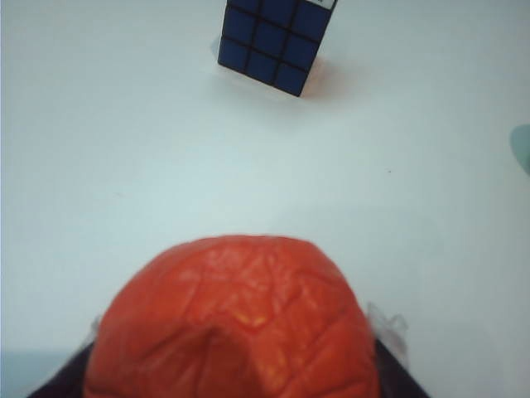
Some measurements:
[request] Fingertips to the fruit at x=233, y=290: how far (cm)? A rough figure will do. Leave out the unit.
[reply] 2
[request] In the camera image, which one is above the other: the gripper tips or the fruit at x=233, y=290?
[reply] the fruit at x=233, y=290
